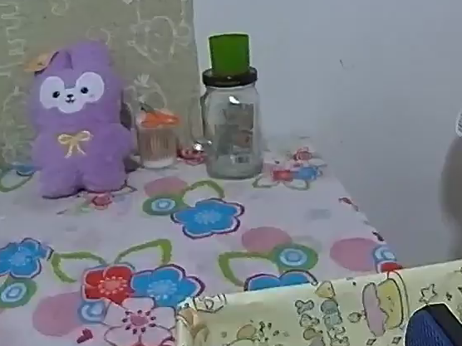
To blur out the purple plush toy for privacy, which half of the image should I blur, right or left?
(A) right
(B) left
B

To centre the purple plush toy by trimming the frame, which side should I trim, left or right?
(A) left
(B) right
B

